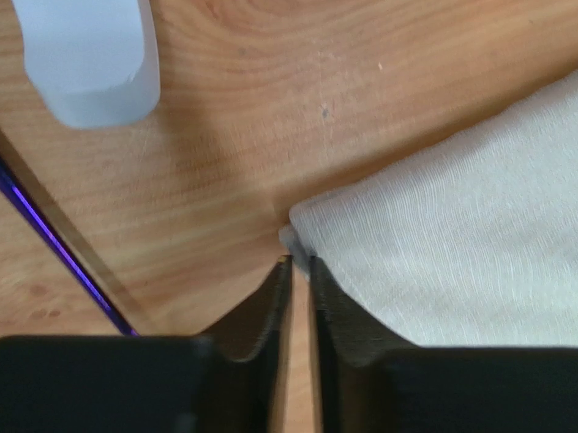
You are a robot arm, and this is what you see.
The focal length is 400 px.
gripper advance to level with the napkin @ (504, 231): 29 millimetres
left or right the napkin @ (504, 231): Right
